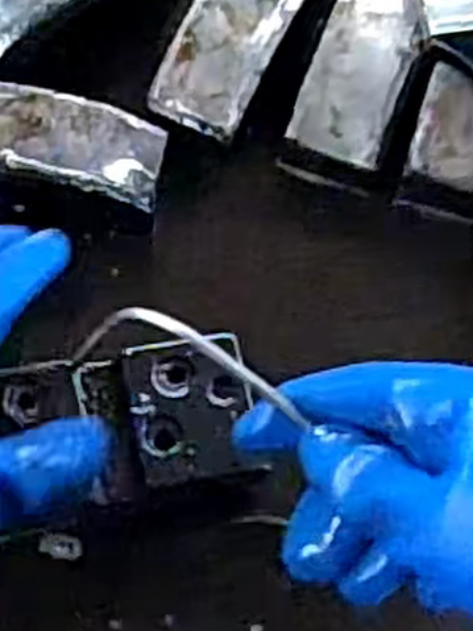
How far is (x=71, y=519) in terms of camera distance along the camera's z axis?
0.536 meters

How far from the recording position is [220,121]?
1.959 feet

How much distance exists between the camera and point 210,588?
533 millimetres

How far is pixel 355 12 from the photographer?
60.8 cm

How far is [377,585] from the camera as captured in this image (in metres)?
0.427

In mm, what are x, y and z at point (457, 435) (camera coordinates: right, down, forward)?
(74, 40, 361)

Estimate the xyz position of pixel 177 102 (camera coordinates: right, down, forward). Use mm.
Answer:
(-35, -126, 602)

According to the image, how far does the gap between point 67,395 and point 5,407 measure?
32 mm

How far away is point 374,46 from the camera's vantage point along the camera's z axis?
600 millimetres

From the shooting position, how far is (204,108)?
0.604 m

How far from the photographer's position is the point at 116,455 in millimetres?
507

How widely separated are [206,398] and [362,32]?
24.0 cm

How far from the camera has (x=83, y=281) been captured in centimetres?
58.4

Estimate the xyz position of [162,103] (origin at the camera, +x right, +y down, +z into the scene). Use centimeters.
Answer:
(-4.4, -12.6, 60.2)
